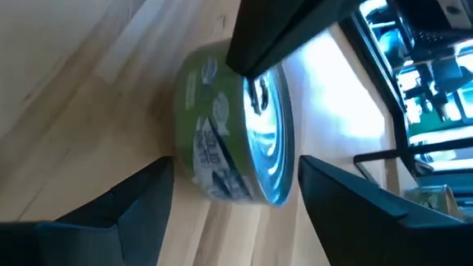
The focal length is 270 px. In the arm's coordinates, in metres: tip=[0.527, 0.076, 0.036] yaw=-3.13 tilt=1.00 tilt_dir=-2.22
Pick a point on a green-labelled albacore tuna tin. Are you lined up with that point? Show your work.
Green-labelled albacore tuna tin: pixel (234, 124)
Going straight down, the gripper lands at: (241, 167)
Offset right in the image ≈ -0.017 m
Offset up in the image ≈ 0.011 m
Image right, in the arm's axes = (cos(yaw), sin(yaw)) = (cos(-3.13), sin(-3.13)) = (-1.000, -0.012)
Image up, in the arm's axes = (-sin(yaw), cos(yaw)) = (0.012, -1.000)
Move = offset right × image right + offset up × image up = -0.017 × (-1.000, -0.012) + 0.011 × (0.012, -1.000) = (0.017, -0.011) m
Target = tip + move = (0.527, 0.076) + (0.017, -0.011) = (0.544, 0.065) m
Distance to move = √(0.017² + (-0.011)²) = 0.02025 m
Lined up (within 0.02 m)? 0.02025 ≥ 0.02, so no
